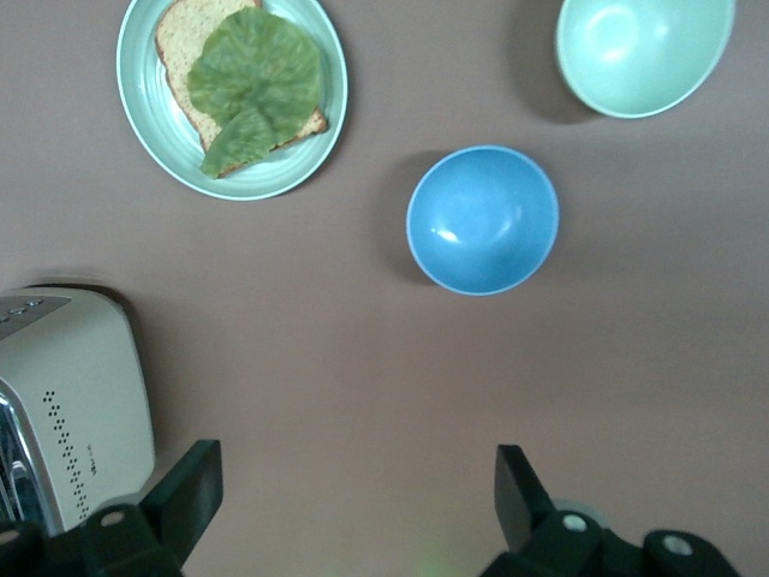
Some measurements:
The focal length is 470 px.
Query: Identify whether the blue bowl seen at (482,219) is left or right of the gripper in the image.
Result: For the blue bowl seen at (482,219), it's right.
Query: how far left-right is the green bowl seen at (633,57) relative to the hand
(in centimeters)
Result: 22.8 centimeters right or so.
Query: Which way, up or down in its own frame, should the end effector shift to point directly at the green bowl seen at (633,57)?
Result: It's up.
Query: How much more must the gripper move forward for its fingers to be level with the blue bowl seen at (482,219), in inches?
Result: Around 12.1 inches forward.
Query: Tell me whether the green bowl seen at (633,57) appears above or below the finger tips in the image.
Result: The green bowl seen at (633,57) appears above the finger tips in the image.
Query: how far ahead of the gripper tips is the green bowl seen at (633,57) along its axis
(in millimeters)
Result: That'd be 269 millimeters.
